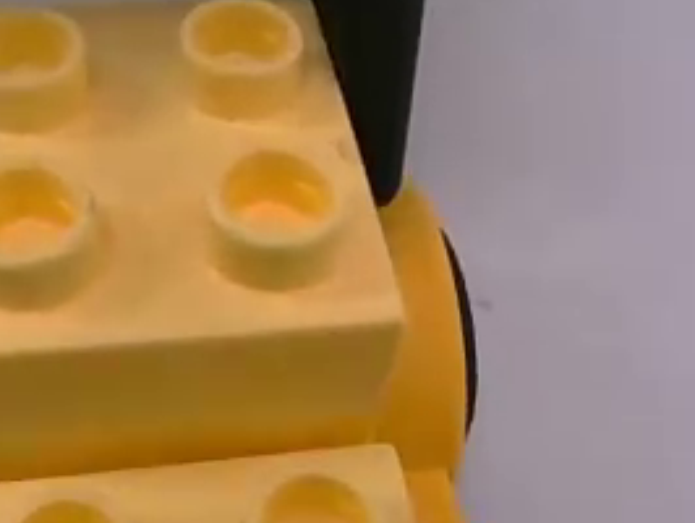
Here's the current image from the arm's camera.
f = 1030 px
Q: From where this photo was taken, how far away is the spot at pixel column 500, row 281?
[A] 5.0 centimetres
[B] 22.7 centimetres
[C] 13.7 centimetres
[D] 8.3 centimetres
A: C
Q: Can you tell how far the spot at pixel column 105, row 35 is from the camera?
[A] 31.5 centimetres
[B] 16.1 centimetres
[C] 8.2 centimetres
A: C
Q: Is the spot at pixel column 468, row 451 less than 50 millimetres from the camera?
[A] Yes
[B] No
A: B
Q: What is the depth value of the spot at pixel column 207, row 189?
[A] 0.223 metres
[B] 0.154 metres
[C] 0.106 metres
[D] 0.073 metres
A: D
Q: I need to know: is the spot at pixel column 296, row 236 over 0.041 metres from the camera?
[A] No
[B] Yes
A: B
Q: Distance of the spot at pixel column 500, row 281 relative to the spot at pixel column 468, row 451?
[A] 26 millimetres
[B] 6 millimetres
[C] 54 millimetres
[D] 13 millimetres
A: A
